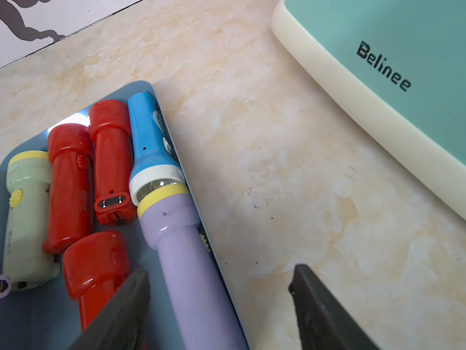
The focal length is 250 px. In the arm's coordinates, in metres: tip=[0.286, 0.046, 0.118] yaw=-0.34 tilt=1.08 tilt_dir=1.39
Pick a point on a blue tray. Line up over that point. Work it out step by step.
Blue tray: at (38, 328)
Going straight down, the gripper lands at: (264, 301)
Gap right in the image ≈ -0.198 m
Gap up in the image ≈ -0.018 m
Image right, in the arm's axes = (cos(yaw), sin(yaw)) = (cos(-0.34), sin(-0.34)) = (0.943, -0.333)
Image up, in the arm's axes = (-sin(yaw), cos(yaw)) = (0.333, 0.943)
Move = gap right * image right + gap up * image up = -0.198 * (0.943, -0.333) + (-0.018) * (0.333, 0.943) = (-0.193, 0.049) m
Goal = tip + move = (0.286, 0.046) + (-0.193, 0.049) = (0.093, 0.095) m
Length of the move = sqrt((-0.193)^2 + 0.049^2) = 0.199 m
Lined up before moving (within 0.02 m)? 0.199 >= 0.02, so no
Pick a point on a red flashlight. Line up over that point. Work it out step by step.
Red flashlight: at (70, 146)
Going straight down, the gripper lands at: (264, 301)
Gap right in the image ≈ -0.185 m
Gap up in the image ≈ 0.129 m
Image right, in the arm's axes = (cos(yaw), sin(yaw)) = (cos(-0.34), sin(-0.34)) = (0.943, -0.333)
Image up, in the arm's axes = (-sin(yaw), cos(yaw)) = (0.333, 0.943)
Move = gap right * image right + gap up * image up = -0.185 * (0.943, -0.333) + 0.129 * (0.333, 0.943) = (-0.131, 0.183) m
Goal = tip + move = (0.286, 0.046) + (-0.131, 0.183) = (0.155, 0.229) m
Length of the move = sqrt((-0.131)^2 + 0.183^2) = 0.225 m
Lined up before moving (within 0.02 m)? 0.225 >= 0.02, so no
